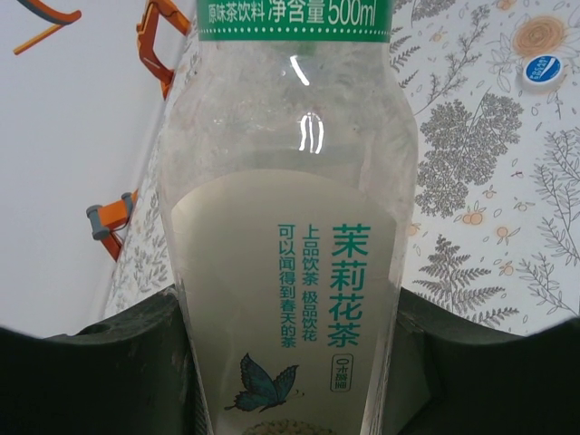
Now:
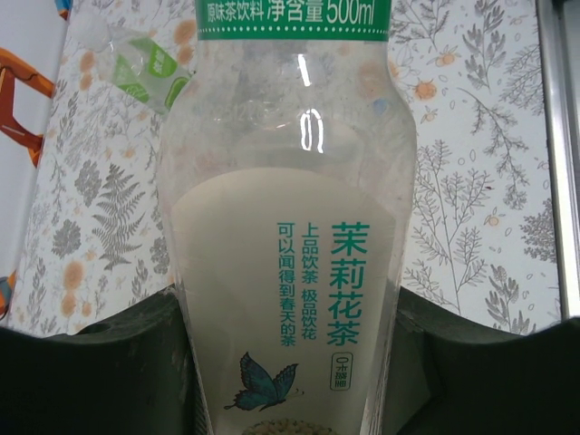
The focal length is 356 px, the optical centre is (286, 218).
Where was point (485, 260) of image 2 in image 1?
out of view
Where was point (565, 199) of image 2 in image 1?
out of view
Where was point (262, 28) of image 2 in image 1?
moved
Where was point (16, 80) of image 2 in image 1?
[160, 15]
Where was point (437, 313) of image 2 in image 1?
on the gripper
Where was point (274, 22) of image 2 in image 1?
moved
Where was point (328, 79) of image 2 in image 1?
moved
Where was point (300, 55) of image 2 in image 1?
moved
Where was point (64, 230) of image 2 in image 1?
hidden
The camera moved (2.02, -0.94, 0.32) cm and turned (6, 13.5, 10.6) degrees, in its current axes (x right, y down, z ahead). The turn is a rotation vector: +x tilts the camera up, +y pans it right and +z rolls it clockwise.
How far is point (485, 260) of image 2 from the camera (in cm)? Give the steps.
Same point in image 1: out of view, so can't triangulate
Depth ≈ 30.9 cm
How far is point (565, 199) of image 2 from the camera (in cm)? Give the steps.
Same point in image 1: out of view, so can't triangulate
Depth ≈ 29.5 cm
